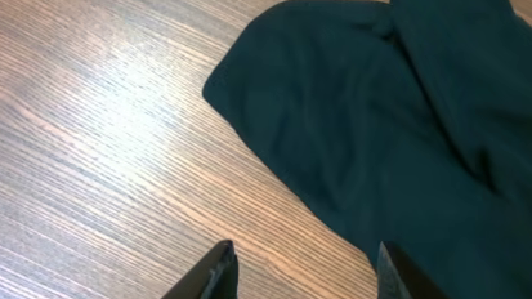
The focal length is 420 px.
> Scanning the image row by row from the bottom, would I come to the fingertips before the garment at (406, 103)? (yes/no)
Yes.
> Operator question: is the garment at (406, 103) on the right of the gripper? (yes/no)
yes
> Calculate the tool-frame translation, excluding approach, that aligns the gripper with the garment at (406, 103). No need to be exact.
Right by 7 cm, then down by 6 cm.
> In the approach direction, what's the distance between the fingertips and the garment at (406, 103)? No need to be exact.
Approximately 22 cm.
